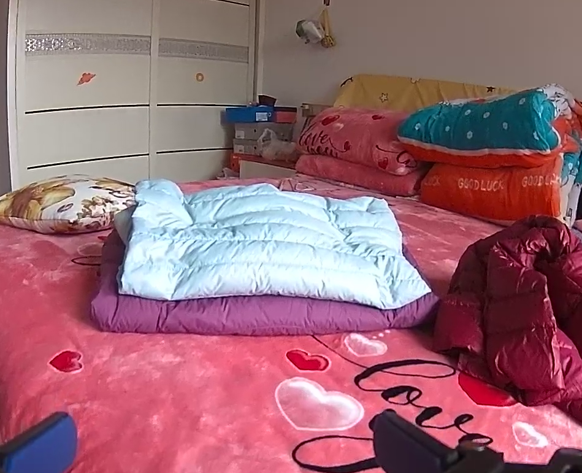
[request] camera to the spot at x=370, y=289 distance pls
Measure in m. Number only.
[reply] 0.586
[request] From this vantage point, how far off is the spot at x=97, y=391? Measure in m. Number only.
[reply] 0.406
[request] In terms of distance to the camera, which is greater: the spot at x=438, y=34 or the spot at x=225, y=418?
[reply] spot at x=438, y=34
[request] Which one is less deep in the scene, the spot at x=364, y=429 or the spot at x=95, y=37?
[reply] spot at x=364, y=429
[request] In three-dimensional space, how far apart are the spot at x=225, y=418 and the spot at x=97, y=391? Measure in m. Number only.
[reply] 0.134
[request] Compute the depth of the spot at x=105, y=32 in camera coordinates. Measure in m. Number only.
[reply] 2.158
